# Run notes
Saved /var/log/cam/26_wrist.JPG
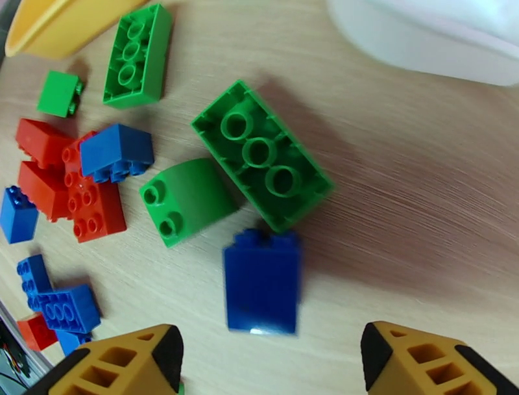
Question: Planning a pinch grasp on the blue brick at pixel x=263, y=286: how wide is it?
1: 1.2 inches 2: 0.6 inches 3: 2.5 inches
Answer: 1: 1.2 inches

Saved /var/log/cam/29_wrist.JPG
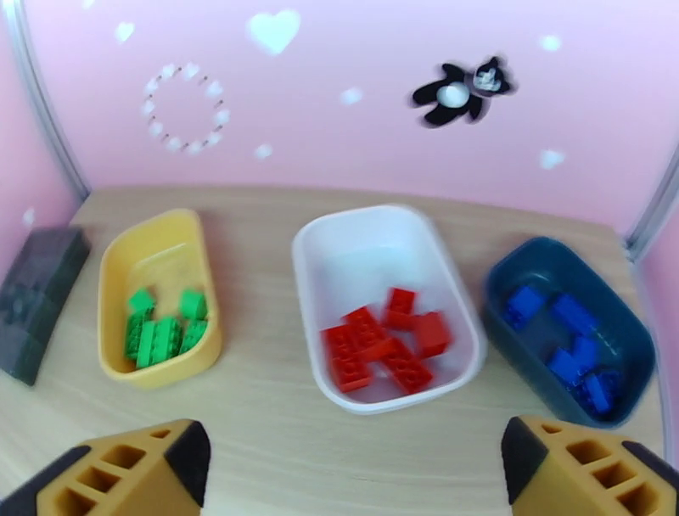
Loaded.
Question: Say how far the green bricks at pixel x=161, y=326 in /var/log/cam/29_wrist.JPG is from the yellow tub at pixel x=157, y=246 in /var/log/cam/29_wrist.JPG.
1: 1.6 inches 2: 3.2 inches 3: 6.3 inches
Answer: 3: 6.3 inches

